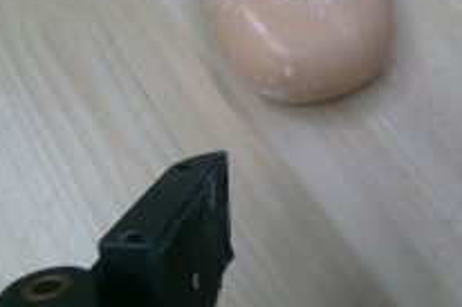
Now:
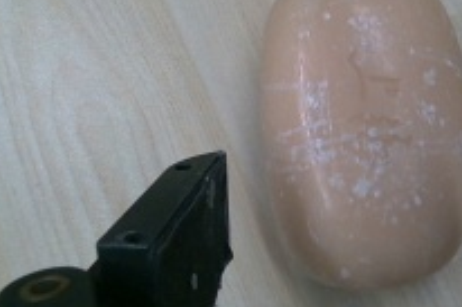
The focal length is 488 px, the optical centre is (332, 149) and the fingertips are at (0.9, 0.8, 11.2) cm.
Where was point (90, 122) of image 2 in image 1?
[56, 34]
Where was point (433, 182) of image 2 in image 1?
out of view
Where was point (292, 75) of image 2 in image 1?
out of view
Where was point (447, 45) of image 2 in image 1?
out of view
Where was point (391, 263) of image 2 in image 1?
[327, 51]
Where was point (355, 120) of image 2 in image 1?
out of view
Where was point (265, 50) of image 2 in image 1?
out of view
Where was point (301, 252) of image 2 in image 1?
[245, 71]
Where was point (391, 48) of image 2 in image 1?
out of view
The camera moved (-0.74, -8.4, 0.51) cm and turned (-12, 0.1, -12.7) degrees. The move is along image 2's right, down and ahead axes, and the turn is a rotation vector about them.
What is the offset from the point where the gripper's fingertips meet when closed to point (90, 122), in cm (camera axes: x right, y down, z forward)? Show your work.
In image 1: (56, 34)
Lens distortion: small
Corrected for the turn = (56, 34) rotated by (12, -0.1, 12.7) degrees = (77, -147)
Disparity in y = -147 - 122 = -269 px
Pixels from centre = -147 - 149 = -296 px
Depth = (focal length * move down - pixels from centre * move ahead) / disparity = (488 * (-8.4) - (-296) * 0.51) / (-269) = (-4099.2 - (-150.96)) / (-269) = -3948.24 / (-269) = 14.7 cm
Right of the camera = (x - centre x) * depth / focal length = (90 - 332) * 14.7 / 488 = -7.3 cm
Down from the camera = (y - centre y) * depth / focal length = (122 - 149) * 14.7 / 488 = -0.8 cm
Offset = (right, down, depth) - fingertips = (-7.3, -0.8, 14.7) - (0.9, 0.8, 11.2) = (-8.2, -1.6, 3.5) cm
Between the fingers? no
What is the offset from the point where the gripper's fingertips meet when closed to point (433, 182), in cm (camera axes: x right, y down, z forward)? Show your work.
In image 1: out of view, so can't triangulate
Estimated depth ~ 12.4 cm
Right of the camera = (x - centre x) * depth / focal length = (433 - 332) * 12.4 / 488 = 2.6 cm
Down from the camera = (y - centre y) * depth / focal length = (182 - 149) * 12.4 / 488 = 0.8 cm
Offset = (right, down, depth) - fingertips = (2.6, 0.8, 12.4) - (0.9, 0.8, 11.2) = (1.7, 0.0, 1.2) cm
Between the fingers? maybe
